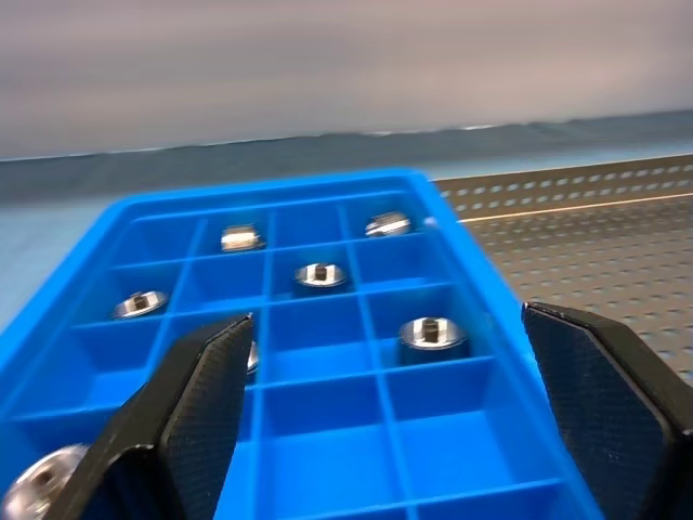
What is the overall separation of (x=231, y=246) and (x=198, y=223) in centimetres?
2.8

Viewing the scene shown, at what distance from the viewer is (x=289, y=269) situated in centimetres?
26.3

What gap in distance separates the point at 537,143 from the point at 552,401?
0.484 m

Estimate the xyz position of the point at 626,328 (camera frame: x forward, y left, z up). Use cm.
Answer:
(7.8, -5.1, -1.2)

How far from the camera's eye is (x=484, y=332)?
0.194 metres

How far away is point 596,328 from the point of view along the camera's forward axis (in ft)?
0.254

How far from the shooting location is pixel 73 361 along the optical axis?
21.2 centimetres

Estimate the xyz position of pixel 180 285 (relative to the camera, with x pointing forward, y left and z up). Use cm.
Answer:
(24.1, 9.4, -1.2)

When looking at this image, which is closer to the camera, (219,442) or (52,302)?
(219,442)

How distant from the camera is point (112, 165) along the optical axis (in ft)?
1.751

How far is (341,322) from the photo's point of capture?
23.4 centimetres

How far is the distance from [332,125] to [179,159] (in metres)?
0.196

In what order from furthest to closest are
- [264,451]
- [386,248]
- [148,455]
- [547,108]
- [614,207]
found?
[547,108] > [614,207] > [386,248] > [264,451] > [148,455]

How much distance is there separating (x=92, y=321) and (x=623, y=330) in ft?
0.797

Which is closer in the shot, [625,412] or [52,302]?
[625,412]

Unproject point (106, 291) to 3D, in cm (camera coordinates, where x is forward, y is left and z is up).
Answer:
(24.6, 13.9, -1.6)

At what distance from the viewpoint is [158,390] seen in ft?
0.220

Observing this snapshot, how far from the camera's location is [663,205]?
396 mm

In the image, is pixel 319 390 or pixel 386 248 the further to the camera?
pixel 386 248

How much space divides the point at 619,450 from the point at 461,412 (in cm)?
14.2

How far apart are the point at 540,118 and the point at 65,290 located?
1.823ft

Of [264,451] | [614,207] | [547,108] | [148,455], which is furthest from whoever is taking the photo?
[547,108]

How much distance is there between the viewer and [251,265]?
0.861ft
